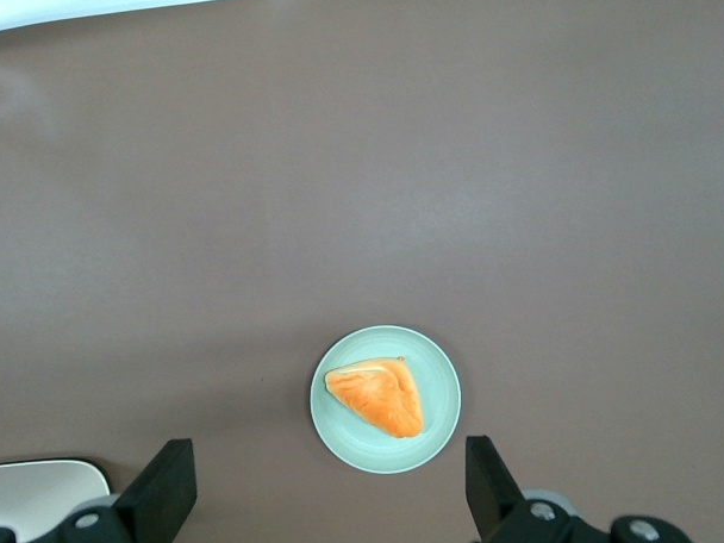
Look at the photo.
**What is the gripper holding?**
Nothing

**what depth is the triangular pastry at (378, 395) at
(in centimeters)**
59.2 cm

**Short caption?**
Robot gripper above a tabletop

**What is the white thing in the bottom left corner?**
It's a partly visible, smooth white object with a rounded corner and a dark edge.

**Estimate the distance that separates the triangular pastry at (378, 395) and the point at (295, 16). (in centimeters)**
52.5 cm

